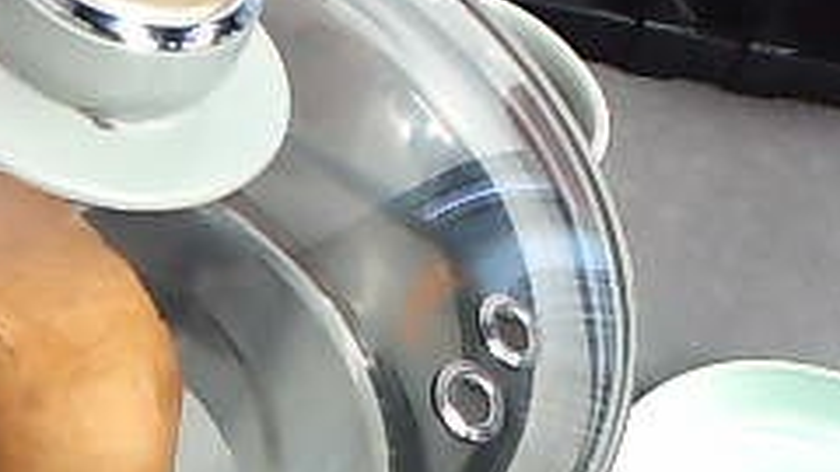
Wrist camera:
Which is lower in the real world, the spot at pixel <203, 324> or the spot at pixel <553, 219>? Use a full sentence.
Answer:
Of the spot at pixel <203, 324> and the spot at pixel <553, 219>, the spot at pixel <203, 324> is lower.
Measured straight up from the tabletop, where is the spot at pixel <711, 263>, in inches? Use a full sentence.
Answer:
Relative to the tabletop, the height of the spot at pixel <711, 263> is 0.0 inches.
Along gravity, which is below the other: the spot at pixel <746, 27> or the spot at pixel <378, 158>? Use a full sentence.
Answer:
The one that's lower is the spot at pixel <746, 27>.
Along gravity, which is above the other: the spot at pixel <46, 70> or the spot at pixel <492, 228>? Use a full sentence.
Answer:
The one that's higher is the spot at pixel <46, 70>.
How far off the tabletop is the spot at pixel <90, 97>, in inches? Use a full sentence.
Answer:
Measured up from the tabletop, the spot at pixel <90, 97> is at 7.1 inches.
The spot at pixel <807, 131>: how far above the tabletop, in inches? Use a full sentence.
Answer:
The spot at pixel <807, 131> is 0.0 inches above the tabletop.
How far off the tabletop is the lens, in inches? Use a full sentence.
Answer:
The camera is 14.8 inches above the tabletop.
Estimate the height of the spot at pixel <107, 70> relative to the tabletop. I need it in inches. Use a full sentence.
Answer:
Relative to the tabletop, the height of the spot at pixel <107, 70> is 7.3 inches.
